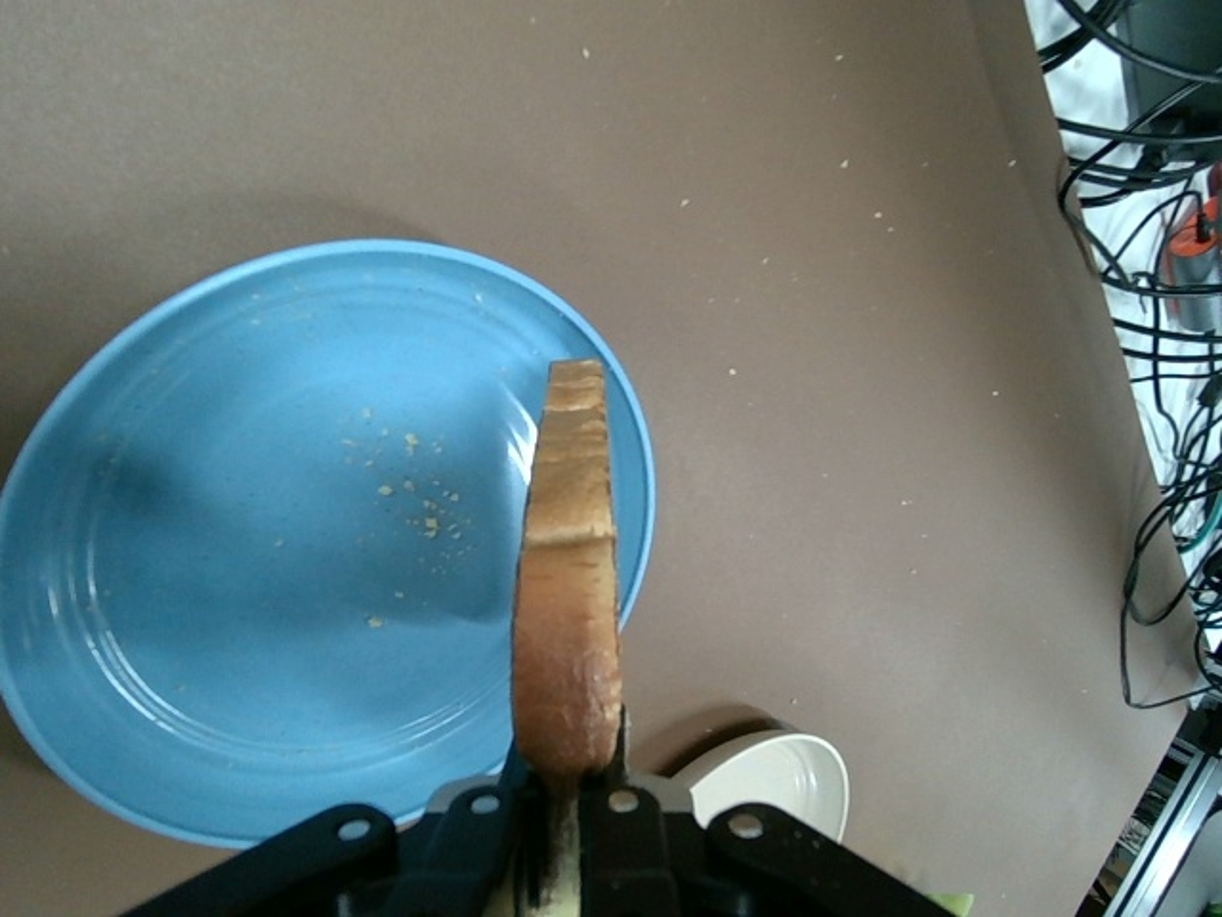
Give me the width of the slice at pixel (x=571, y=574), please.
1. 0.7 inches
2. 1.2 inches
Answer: 1. 0.7 inches
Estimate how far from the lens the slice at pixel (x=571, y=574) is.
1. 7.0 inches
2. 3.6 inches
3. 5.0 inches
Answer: 3. 5.0 inches
